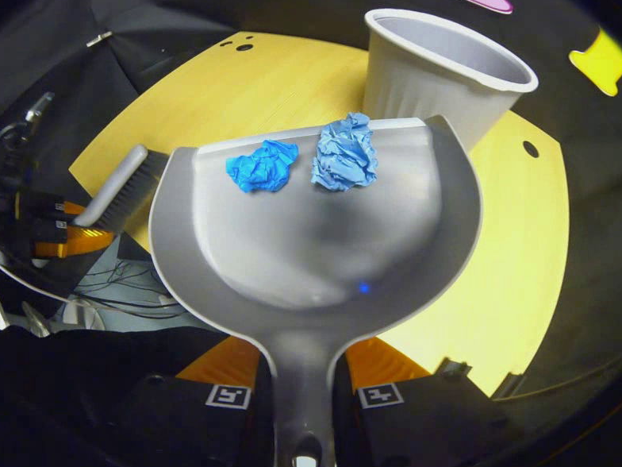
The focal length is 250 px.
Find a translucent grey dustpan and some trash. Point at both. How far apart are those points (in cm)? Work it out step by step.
Translucent grey dustpan: at (305, 266), depth ≈ 15.3 cm
Trash: at (347, 155), depth ≈ 15.9 cm
Gap in the image plane ≈ 8.5 cm
Depth gap = 15.9 - 15.3 = 0.6 cm
Total distance = sqrt(gap in the image plane^2 + depth gap^2) = sqrt(8.5^2 + 0.6^2) = 8.5 cm
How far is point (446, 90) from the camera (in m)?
0.179
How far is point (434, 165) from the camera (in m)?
0.153
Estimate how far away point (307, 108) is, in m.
0.448
